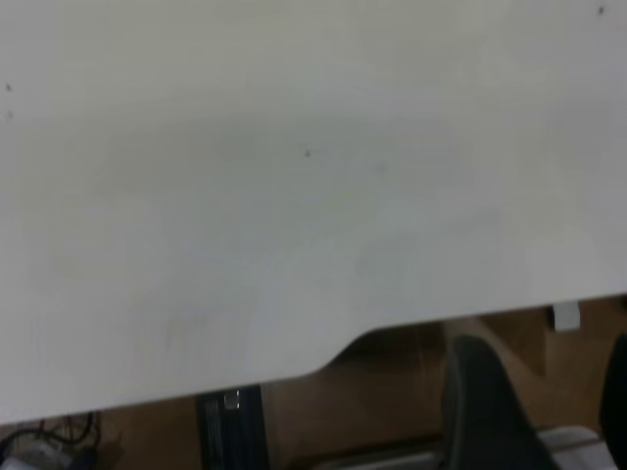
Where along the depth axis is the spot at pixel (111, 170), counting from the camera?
Measured from the camera, the spot at pixel (111, 170) is 41.7 centimeters away.
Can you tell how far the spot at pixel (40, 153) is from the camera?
The spot at pixel (40, 153) sits 41.2 centimeters from the camera.
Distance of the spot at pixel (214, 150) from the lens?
The spot at pixel (214, 150) lies at roughly 43.1 centimeters from the camera.
